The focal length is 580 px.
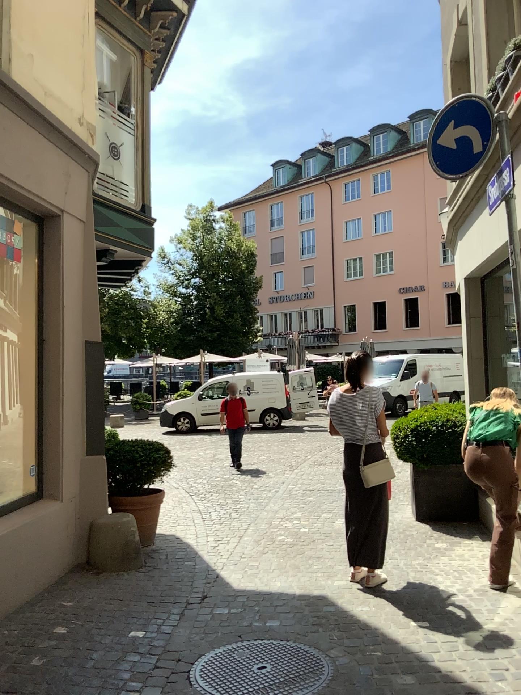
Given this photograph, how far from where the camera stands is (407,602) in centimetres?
369

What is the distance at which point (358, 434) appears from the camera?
4.25 m

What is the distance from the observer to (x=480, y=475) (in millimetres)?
3990

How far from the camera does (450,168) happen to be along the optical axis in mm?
4000

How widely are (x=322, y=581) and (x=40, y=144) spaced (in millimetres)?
3841

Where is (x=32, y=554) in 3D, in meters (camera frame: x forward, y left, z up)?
(4.00, 1.59, -1.45)

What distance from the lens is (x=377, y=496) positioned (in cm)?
424

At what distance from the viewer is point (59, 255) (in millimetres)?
4594

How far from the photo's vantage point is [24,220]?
14.4 feet

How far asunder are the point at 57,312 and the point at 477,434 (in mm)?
3306

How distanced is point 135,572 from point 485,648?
262 centimetres

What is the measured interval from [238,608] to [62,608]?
1181 millimetres

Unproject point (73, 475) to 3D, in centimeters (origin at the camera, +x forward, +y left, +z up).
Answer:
(465, 152, -105)

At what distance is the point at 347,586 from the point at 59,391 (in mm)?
2639

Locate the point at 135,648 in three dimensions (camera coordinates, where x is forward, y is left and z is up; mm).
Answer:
(3195, 698, -1681)

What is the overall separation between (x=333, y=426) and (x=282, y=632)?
5.08 feet

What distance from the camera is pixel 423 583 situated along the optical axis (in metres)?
3.99

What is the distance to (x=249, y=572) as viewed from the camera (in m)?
4.43
